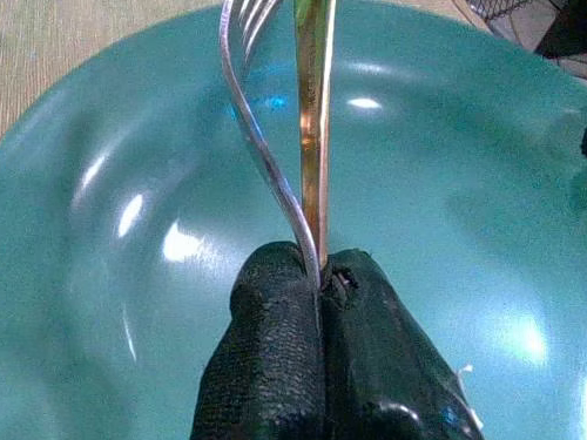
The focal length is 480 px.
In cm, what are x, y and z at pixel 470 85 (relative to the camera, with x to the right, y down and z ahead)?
(6.9, -5.3, 19.1)

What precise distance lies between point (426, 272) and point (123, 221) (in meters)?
0.099

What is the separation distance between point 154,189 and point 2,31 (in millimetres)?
143

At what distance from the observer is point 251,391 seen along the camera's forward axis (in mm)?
60

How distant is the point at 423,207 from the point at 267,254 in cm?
10.3

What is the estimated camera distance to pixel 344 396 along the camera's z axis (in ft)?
0.203

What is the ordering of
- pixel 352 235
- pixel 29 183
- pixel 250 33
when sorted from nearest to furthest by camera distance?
pixel 250 33
pixel 29 183
pixel 352 235

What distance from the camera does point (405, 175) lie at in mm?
181

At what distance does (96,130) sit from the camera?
5.80 inches

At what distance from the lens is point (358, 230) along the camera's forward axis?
0.165 meters

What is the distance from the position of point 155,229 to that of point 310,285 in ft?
0.278

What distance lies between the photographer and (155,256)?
147 millimetres

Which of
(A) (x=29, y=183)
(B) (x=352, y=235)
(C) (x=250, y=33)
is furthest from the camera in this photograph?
(B) (x=352, y=235)

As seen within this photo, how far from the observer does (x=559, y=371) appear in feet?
0.486

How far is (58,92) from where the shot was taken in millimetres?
141

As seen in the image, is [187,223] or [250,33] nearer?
[250,33]

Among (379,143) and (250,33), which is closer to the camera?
(250,33)

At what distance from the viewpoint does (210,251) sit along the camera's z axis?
0.155m

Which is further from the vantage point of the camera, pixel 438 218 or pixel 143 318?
pixel 438 218

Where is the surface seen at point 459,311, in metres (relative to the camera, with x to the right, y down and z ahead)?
(0.053, 0.029, 0.155)

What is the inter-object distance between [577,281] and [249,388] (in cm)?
14.3

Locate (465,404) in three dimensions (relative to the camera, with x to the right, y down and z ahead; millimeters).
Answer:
(23, 25, 65)

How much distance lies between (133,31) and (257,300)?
0.211 metres
